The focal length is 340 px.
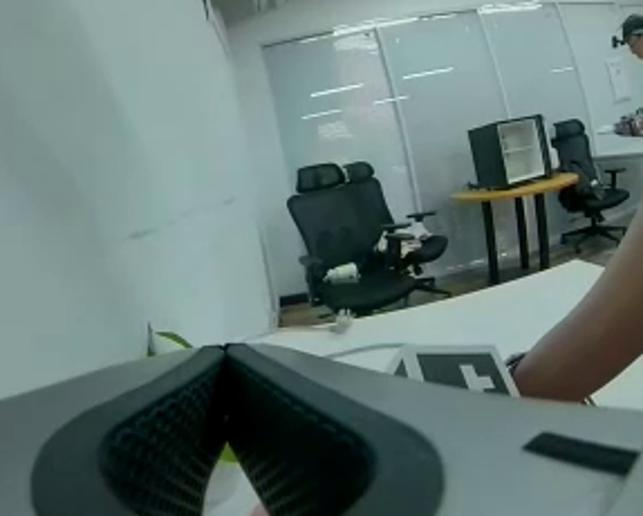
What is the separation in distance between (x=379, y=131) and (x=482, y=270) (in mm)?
1643

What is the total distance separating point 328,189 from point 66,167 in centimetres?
220.1

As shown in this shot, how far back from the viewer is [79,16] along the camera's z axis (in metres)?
0.264

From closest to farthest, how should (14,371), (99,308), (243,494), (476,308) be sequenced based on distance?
(14,371) < (99,308) < (243,494) < (476,308)

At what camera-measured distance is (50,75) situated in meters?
0.217

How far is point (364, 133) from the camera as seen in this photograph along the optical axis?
296.9 cm

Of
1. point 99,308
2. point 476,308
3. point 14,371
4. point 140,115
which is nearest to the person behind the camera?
point 14,371

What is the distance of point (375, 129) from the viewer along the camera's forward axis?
297.4 cm

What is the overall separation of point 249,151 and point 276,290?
4.065ft

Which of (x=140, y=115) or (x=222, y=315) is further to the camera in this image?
(x=222, y=315)

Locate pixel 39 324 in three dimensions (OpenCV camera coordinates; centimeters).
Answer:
(-19.9, 5.9, 19.3)

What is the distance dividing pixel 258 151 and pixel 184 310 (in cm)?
253.1

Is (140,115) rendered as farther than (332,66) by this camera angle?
No

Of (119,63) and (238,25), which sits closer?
(119,63)

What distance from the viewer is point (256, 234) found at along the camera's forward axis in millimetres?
2063

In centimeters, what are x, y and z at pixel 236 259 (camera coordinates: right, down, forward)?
(-29.4, 0.9, 117.3)

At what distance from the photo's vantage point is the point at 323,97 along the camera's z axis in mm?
2850

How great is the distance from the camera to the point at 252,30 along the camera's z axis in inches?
102.32

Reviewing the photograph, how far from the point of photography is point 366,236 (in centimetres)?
245.8

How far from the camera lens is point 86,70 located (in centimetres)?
28.2

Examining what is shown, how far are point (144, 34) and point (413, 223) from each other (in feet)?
8.265

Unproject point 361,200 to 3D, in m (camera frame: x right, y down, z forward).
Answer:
(0.310, -0.421, 2.587)

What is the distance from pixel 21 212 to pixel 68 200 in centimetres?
6.7
